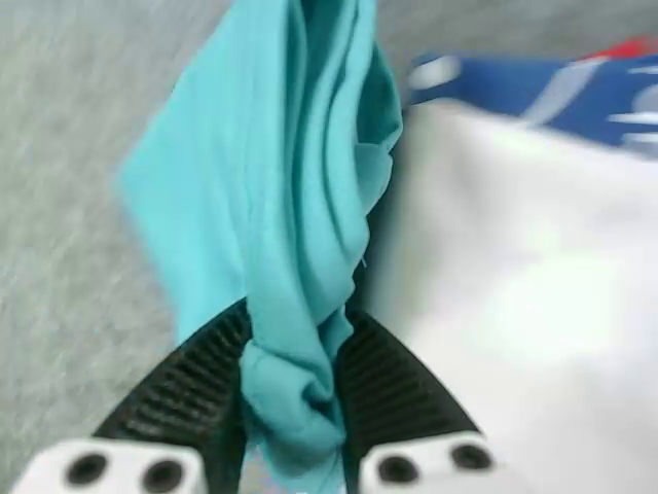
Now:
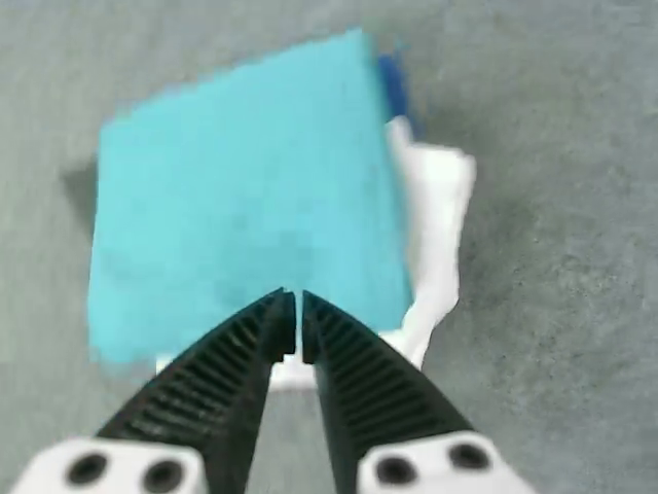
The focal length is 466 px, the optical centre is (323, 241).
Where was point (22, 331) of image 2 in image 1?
[165, 331]
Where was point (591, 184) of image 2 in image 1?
out of view
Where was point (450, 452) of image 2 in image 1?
on the gripper
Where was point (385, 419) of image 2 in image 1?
on the gripper
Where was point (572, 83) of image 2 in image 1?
out of view
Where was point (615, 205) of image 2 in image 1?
out of view
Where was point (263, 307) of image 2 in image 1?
on the gripper
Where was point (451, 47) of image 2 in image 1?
out of view
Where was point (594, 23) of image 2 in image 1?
out of view
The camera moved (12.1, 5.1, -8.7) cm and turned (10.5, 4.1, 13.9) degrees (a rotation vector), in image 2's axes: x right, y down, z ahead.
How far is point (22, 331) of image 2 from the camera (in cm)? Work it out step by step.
In image 1: (165, 331)
Lens distortion: small
Without the rotation = (165, 331) rotated by (-10.5, -4.1, -13.9) degrees = (156, 471)
Disparity in y = 471 - 331 = 140 px
Pixels from centre = 471 - 241 = 230 px
Depth = (focal length × move down - pixels from centre × move ahead) / disparity = (466 × 5.1 - 230 × (-8.7)) / 140 = (2376.6 - (-2001)) / 140 = 4377.6 / 140 = 31.3 cm
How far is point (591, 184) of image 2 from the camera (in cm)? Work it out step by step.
In image 1: out of view, so can't triangulate
Depth by eye ≈ 30.5 cm
